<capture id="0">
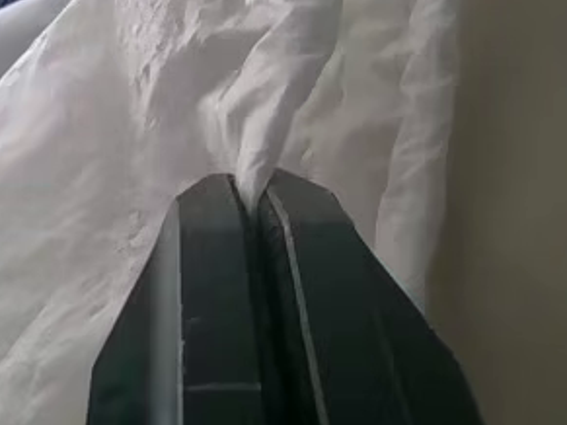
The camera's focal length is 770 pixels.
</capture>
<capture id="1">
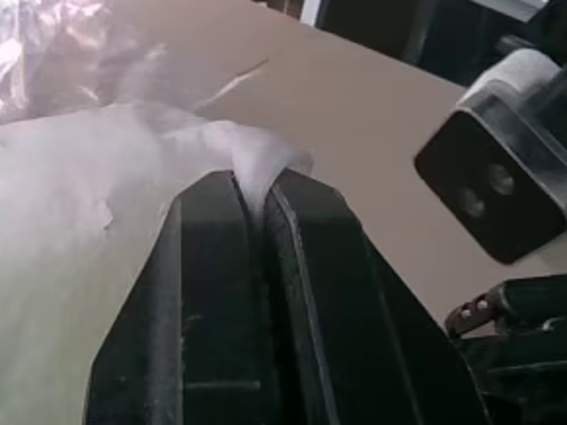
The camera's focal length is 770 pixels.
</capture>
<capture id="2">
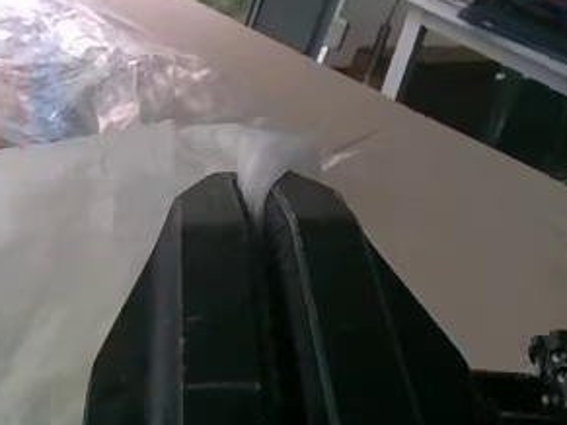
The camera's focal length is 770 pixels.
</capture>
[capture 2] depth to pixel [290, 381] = 66 millimeters
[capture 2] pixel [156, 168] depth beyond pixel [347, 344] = 39 millimeters
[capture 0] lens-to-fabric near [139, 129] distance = 129 millimeters
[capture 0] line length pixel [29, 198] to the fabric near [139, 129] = 24 millimeters
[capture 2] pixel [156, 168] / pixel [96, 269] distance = 18 millimeters
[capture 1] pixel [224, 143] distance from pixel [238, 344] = 45 millimeters
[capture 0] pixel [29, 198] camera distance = 133 millimeters
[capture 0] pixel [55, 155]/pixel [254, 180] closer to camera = pixel [254, 180]
